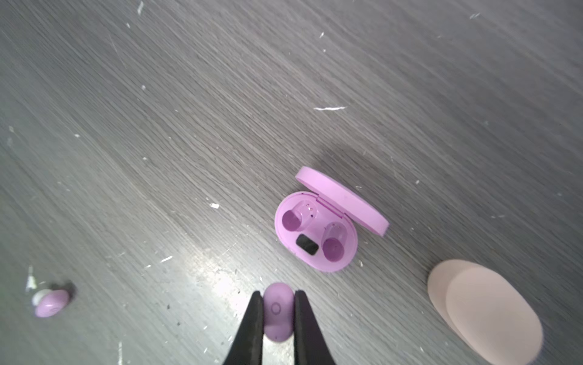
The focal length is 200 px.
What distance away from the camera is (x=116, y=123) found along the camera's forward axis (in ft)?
0.583

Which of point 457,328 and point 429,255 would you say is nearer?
point 457,328

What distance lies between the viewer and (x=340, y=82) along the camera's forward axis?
0.160 meters

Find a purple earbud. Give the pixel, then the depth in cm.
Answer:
[277, 311], 8.2 cm

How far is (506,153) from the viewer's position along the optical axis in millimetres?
147

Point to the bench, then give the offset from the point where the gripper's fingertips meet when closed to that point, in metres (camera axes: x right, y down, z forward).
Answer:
[189, 94], offset (-0.075, -0.121, 0.078)

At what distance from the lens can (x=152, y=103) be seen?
0.175 meters

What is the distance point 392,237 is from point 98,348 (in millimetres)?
252

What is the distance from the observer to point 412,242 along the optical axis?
0.150 m

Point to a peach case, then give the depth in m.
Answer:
[486,309], 0.122 m

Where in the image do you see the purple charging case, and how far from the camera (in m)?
(315,233), 0.139 m

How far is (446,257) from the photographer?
5.80 inches

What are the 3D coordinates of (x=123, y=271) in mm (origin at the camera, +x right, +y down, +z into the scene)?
(-131, 68, 171)

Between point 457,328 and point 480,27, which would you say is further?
point 480,27

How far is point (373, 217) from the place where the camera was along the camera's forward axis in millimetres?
103

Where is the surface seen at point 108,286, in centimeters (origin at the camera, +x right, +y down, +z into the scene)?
(-14.4, 8.0, 17.2)

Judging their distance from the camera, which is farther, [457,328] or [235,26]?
[235,26]

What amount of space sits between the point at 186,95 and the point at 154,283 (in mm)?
148

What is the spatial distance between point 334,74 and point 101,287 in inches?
9.94

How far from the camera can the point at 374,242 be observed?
0.499ft

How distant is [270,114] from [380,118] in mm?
85
